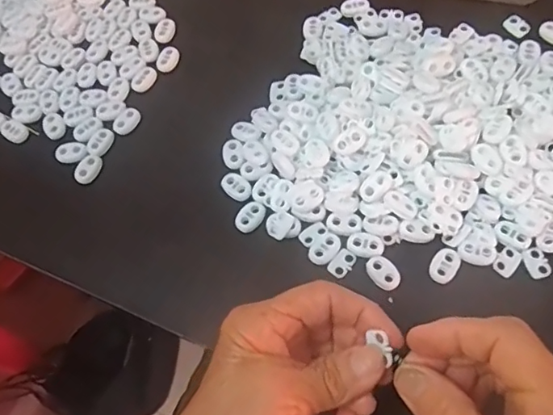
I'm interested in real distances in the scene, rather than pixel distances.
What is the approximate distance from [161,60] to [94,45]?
61 millimetres

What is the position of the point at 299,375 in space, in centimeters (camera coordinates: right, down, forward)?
(1.1, 7.6, 23.5)

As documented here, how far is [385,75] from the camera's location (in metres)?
0.36

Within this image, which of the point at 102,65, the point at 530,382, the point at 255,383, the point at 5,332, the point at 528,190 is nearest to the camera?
the point at 530,382

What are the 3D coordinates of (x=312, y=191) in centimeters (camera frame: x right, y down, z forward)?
(2.3, -1.0, 33.1)

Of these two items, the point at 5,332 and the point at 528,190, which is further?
the point at 5,332

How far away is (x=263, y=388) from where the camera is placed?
0.23m

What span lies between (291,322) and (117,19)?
1.019 feet

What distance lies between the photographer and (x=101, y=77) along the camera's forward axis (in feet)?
1.32

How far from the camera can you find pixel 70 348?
3.508ft

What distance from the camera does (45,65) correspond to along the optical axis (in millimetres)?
415

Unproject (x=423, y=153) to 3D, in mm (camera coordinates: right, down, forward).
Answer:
(95, -35, 335)

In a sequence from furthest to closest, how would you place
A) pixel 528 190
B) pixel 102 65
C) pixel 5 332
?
pixel 5 332, pixel 102 65, pixel 528 190

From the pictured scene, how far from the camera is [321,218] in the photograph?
1.099ft

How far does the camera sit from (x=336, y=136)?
1.117 ft

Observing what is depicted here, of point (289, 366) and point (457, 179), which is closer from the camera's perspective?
point (289, 366)

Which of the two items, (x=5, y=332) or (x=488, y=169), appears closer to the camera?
(x=488, y=169)

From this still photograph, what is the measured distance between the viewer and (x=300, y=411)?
0.23 metres

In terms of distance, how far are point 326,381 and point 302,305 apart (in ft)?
0.12

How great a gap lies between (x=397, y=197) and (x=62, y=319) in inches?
36.30

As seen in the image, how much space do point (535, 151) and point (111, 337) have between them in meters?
0.99

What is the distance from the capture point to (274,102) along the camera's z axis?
1.247 ft
